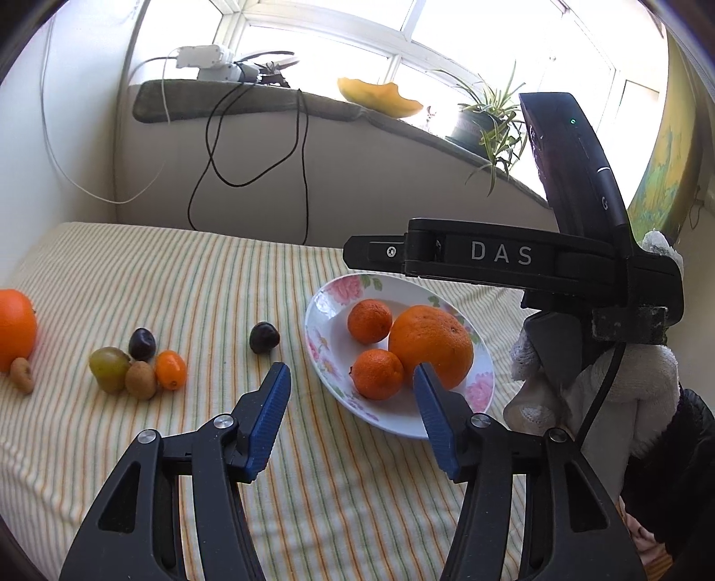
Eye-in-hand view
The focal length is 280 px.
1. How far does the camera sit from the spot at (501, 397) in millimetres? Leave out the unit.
245
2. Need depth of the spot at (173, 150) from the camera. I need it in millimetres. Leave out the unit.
363
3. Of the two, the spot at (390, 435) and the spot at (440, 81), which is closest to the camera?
spot at (390, 435)
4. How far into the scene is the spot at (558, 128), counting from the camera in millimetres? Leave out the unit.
79
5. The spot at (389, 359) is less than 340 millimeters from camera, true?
yes
